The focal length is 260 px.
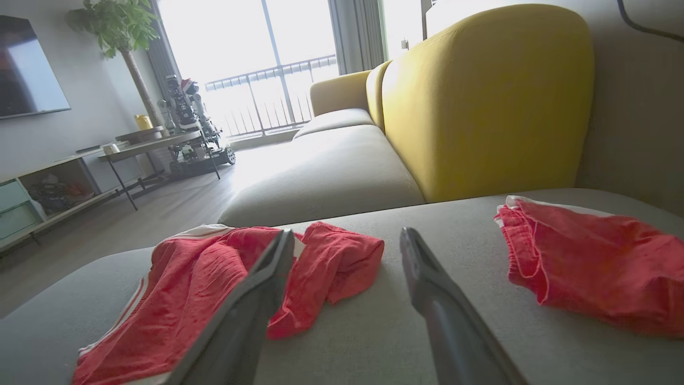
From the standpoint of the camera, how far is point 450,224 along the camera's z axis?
377mm

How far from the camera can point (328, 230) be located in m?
0.327

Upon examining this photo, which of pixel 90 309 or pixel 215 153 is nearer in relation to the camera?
pixel 90 309

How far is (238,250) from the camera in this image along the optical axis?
369mm

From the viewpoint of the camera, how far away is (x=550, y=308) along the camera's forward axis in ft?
0.747

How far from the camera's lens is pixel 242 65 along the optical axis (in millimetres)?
3163

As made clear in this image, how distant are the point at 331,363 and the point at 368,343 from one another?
36mm

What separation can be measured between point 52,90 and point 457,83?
2872 millimetres

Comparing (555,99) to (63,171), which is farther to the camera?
(63,171)

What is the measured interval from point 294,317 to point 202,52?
12.209 feet

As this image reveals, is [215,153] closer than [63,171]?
No

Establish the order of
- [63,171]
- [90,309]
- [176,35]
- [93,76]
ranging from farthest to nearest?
[176,35], [93,76], [63,171], [90,309]

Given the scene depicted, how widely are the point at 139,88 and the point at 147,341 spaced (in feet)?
10.668

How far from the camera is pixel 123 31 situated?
215.1cm

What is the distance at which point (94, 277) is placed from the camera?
442 mm

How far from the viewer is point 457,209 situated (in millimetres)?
421

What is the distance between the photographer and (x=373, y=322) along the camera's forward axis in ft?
0.802

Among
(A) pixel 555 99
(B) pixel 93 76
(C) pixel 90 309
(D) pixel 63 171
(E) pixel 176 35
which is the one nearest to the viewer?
(C) pixel 90 309

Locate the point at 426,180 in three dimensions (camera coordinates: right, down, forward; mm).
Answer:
(199, -27, 627)

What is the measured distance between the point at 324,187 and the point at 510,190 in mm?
412

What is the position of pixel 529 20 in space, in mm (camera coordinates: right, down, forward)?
(318, -291, 434)

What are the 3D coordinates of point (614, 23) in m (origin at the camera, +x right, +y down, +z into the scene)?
(0.432, -0.267, 0.390)

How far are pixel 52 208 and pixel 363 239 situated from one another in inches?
101.49
